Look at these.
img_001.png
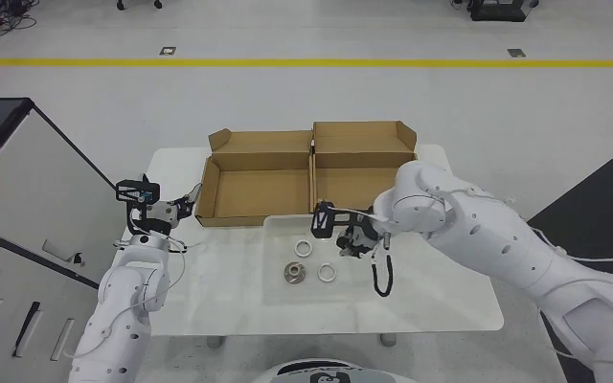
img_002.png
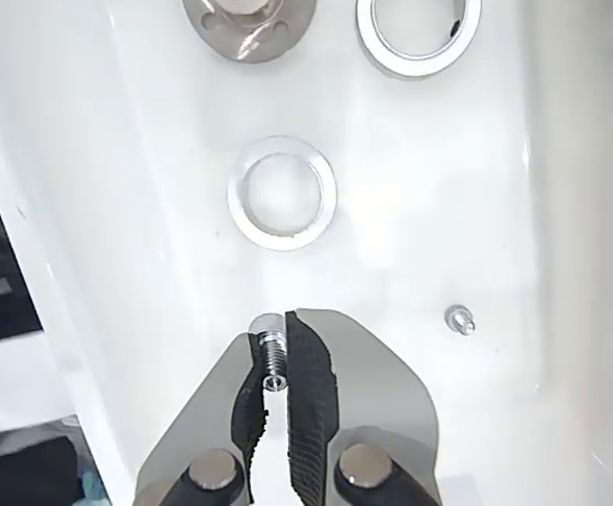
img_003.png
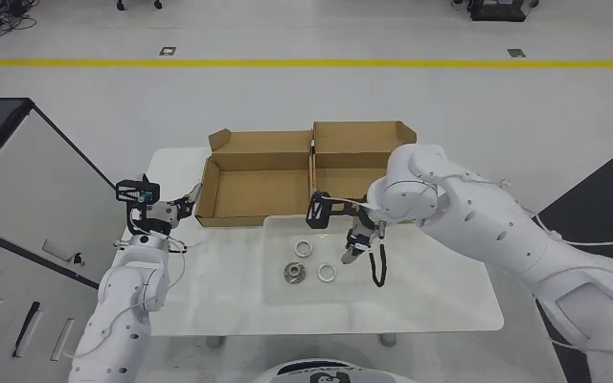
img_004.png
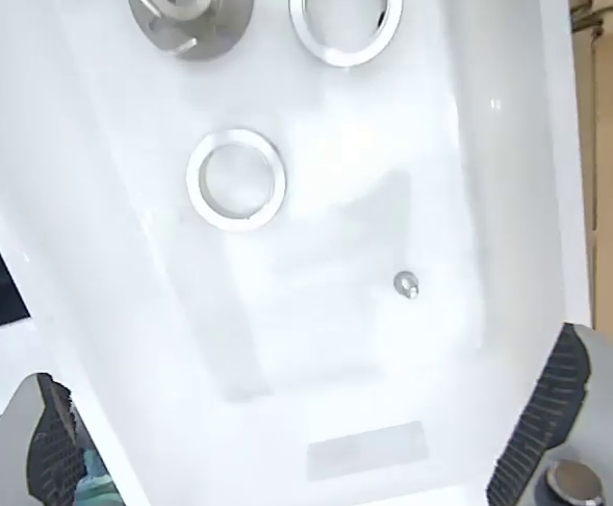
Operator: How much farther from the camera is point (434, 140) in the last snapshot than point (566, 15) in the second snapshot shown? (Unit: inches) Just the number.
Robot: 1.6
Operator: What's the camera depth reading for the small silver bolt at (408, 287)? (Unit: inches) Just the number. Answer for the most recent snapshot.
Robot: 10.9
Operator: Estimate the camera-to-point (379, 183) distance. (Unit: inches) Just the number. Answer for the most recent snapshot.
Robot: 10.5
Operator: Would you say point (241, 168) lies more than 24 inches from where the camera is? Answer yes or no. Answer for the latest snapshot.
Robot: No.
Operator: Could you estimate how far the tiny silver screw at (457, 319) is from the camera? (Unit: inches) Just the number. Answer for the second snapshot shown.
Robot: 9.5
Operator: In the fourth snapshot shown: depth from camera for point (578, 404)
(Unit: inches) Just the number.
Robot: 3.4
